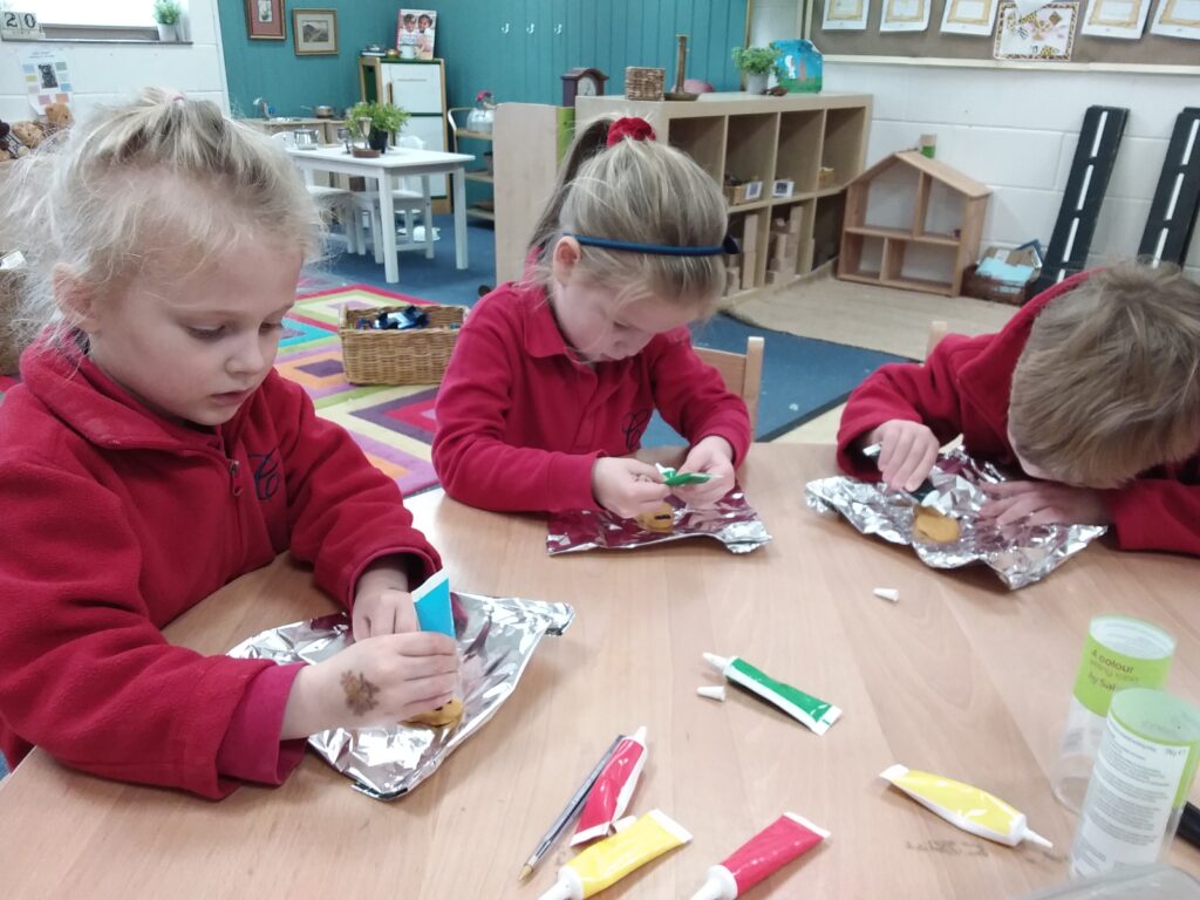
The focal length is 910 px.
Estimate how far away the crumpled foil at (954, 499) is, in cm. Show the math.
Opposite edges: (805, 489), (1104, 533)
Physical size ~ 33.0 cm
Size in pixels = sqrt((1104 - 805)**2 + (533 - 489)**2) = 302 px
Distance from the camera = focal length * physical size / size in pixels = 910 * 33.0 / 302 = 99.4 cm
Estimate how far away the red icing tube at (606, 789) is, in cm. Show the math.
Opposite edges: (644, 727), (586, 843)
Physical size ~ 8.6 cm
Size in pixels = sqrt((644 - 586)**2 + (843 - 727)**2) = 130 px
Distance from the camera = focal length * physical size / size in pixels = 910 * 8.6 / 130 = 60.2 cm
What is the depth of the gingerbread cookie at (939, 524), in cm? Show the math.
Opposite edges: (914, 517), (959, 536)
Physical size ~ 5.1 cm
Size in pixels = sqrt((959 - 914)**2 + (536 - 517)**2) = 49 px
Distance from the camera = focal length * physical size / size in pixels = 910 * 5.1 / 49 = 94.7 cm
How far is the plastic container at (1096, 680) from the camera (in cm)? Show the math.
Opposite edges: (1126, 617), (1075, 813)
Physical size ~ 13.9 cm
Size in pixels = sqrt((1126 - 1075)**2 + (813 - 617)**2) = 203 px
Distance from the camera = focal length * physical size / size in pixels = 910 * 13.9 / 203 = 62.3 cm
